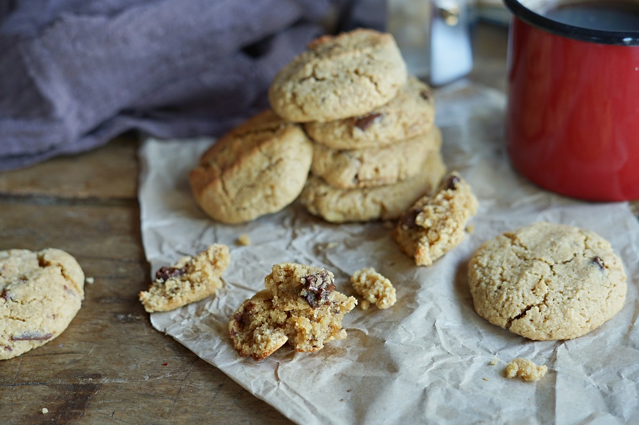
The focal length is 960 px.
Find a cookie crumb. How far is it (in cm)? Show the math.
Pixel: (374, 288)
Opposite edges: (353, 273), (394, 303)
Span in pixels = sqrt((394 - 353)^2 + (303 - 273)^2) = 51 px
True span: about 2.1 cm
Distance = focal length * true span / span in pixels = 960 * 2.1 / 51 = 39.5 cm
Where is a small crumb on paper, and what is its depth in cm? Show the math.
Pixel: (525, 369)
Opposite edges: (506, 367), (546, 371)
Span in pixels = sqrt((546 - 506)^2 + (371 - 367)^2) = 40 px
True span: about 1.6 cm
Distance = focal length * true span / span in pixels = 960 * 1.6 / 40 = 38.4 cm
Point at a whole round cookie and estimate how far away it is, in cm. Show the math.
Pixel: (547, 281)
Opposite edges: (468, 278), (625, 283)
Span in pixels = sqrt((625 - 468)^2 + (283 - 278)^2) = 157 px
True span: about 6.4 cm
Distance = focal length * true span / span in pixels = 960 * 6.4 / 157 = 39.1 cm
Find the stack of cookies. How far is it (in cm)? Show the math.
Pixel: (361, 127)
Opposite edges: (328, 37), (393, 217)
Span in pixels = sqrt((393 - 328)^2 + (217 - 37)^2) = 191 px
True span: about 8.8 cm
Distance = focal length * true span / span in pixels = 960 * 8.8 / 191 = 44.2 cm
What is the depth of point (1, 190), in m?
0.492
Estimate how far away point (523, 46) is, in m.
0.448
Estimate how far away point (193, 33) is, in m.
0.510
